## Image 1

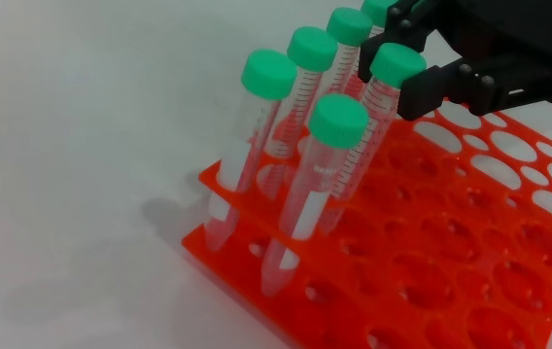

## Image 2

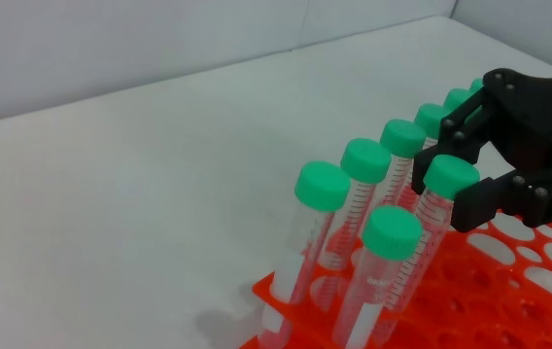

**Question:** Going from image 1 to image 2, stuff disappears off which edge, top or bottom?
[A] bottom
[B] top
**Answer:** [A]

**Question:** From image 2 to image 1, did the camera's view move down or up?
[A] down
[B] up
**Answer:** [A]

